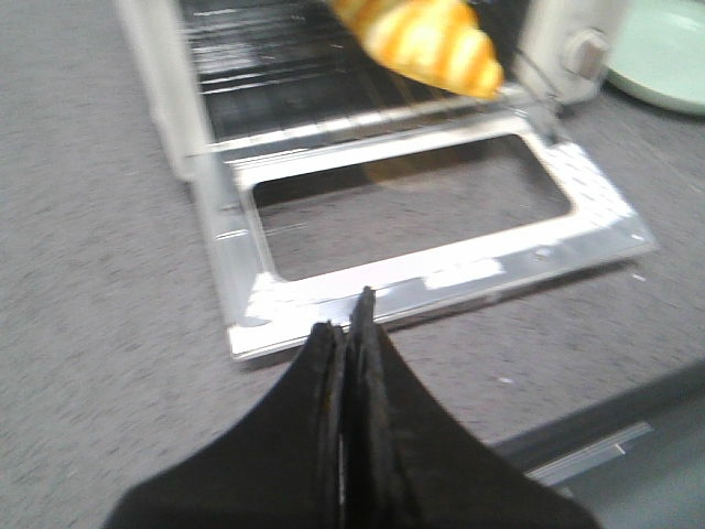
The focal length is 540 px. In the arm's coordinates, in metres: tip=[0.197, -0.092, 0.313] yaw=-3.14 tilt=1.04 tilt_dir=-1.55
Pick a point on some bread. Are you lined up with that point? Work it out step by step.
Bread: at (430, 41)
Going straight down, the gripper lands at: (351, 397)
Offset right in the picture ≈ 0.049 m
Offset up in the picture ≈ 0.284 m
Picture right, in the arm's axes = (cos(yaw), sin(yaw)) = (cos(-3.14), sin(-3.14)) = (-1.000, -0.002)
Picture up, in the arm's axes = (-sin(yaw), cos(yaw)) = (0.002, -1.000)
Move = offset right × picture right + offset up × picture up = 0.049 × (-1.000, -0.002) + 0.284 × (0.002, -1.000) = (-0.048, -0.284) m
Goal = tip + move = (0.197, -0.092) + (-0.048, -0.284) = (0.149, -0.376) m
Distance to move = √((-0.048)² + (-0.284)²) = 0.288 m
Lined up (within 0.02 m)? 0.288 ≥ 0.02, so no
